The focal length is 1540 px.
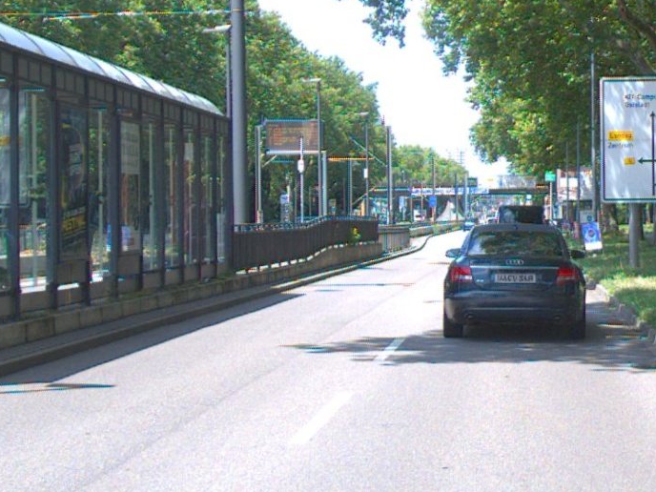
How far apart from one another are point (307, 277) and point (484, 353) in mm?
19995

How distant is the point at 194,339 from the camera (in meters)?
20.5

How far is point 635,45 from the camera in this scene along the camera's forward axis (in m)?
53.6

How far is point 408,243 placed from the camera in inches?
2994

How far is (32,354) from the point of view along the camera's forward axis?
1709 cm

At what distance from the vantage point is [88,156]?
65.6ft

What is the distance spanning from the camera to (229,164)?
29691 millimetres

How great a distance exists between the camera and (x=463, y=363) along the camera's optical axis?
17.3m

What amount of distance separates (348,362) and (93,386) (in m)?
3.37

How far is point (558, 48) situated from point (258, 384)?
136ft

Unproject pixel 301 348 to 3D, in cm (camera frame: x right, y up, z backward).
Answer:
(-31, -120, -1935)

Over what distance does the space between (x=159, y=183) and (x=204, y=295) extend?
2780 millimetres

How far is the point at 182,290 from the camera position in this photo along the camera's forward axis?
25.5 metres

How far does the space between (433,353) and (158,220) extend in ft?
22.9

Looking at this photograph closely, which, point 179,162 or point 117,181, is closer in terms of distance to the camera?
point 117,181

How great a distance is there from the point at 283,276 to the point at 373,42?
54.7 ft

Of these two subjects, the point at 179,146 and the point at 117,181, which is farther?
the point at 179,146

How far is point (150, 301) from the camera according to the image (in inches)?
894

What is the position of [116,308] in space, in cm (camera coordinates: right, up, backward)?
(-280, -79, -2128)

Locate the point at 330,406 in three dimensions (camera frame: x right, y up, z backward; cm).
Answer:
(3, -132, -1348)
